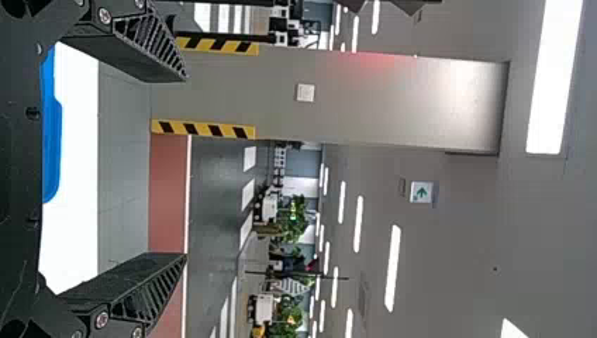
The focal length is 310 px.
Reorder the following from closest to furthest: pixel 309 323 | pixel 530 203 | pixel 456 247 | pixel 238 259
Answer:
1. pixel 530 203
2. pixel 456 247
3. pixel 238 259
4. pixel 309 323

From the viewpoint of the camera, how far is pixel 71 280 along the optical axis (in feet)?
1.66

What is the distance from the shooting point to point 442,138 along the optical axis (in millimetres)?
2333

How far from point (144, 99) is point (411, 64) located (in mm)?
2003

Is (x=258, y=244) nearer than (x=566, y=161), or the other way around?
(x=566, y=161)

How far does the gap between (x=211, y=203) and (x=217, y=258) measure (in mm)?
1119

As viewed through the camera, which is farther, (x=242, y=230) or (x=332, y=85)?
(x=242, y=230)

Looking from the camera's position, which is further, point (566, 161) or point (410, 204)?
point (410, 204)

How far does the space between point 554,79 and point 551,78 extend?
29mm

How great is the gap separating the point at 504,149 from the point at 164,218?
2.97m

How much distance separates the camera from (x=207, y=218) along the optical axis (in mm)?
4259

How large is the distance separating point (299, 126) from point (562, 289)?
1.91m

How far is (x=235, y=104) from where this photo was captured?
2.30 m

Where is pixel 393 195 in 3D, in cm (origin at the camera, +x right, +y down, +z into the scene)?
(148.1, 42.7, 476.8)

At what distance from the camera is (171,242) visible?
3.08m

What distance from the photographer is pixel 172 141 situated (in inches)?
117.24

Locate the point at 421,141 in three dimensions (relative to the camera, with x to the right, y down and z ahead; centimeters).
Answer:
(94.2, -20.2, 233.4)

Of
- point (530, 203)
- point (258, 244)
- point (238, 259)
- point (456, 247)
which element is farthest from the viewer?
point (258, 244)

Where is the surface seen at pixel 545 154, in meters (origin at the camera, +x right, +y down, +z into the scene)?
(1.539, -0.085, 1.882)

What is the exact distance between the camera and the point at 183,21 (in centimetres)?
279.6

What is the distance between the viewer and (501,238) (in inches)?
88.80

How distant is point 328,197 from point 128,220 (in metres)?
8.30

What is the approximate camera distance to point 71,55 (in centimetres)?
46.6
